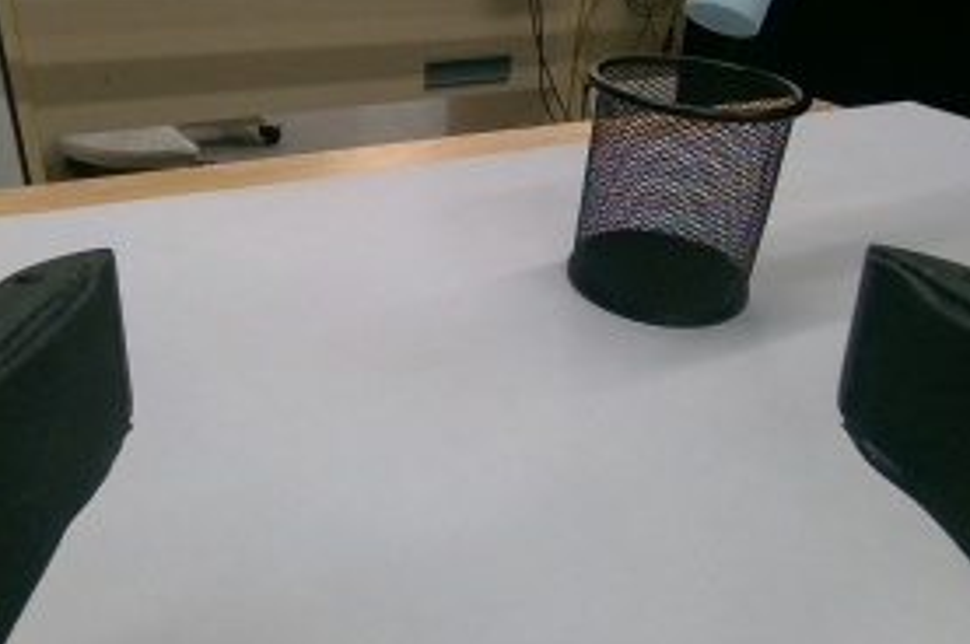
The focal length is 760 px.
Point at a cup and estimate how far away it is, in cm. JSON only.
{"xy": [691, 131], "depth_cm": 28.5}
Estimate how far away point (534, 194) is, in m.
0.448
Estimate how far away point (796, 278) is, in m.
0.366
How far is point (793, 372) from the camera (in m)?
0.295
